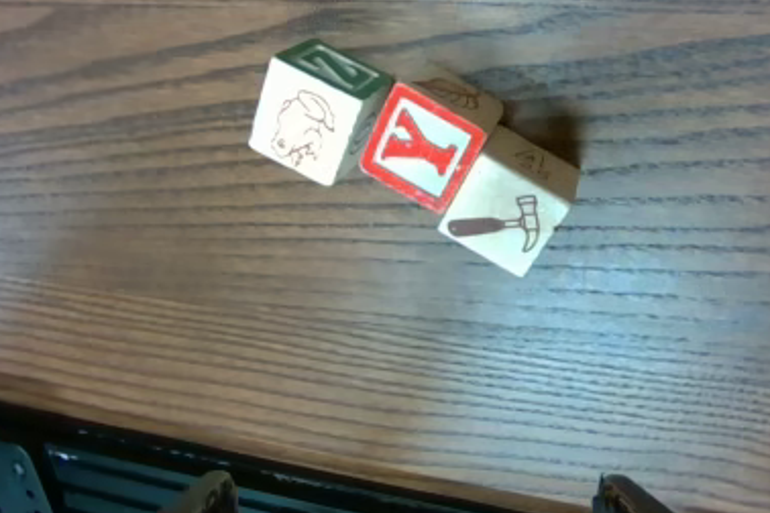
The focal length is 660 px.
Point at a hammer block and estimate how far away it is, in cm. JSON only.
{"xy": [514, 198], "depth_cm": 18.9}
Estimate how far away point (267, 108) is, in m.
0.198
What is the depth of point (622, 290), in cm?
22.6
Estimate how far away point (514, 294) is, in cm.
23.8
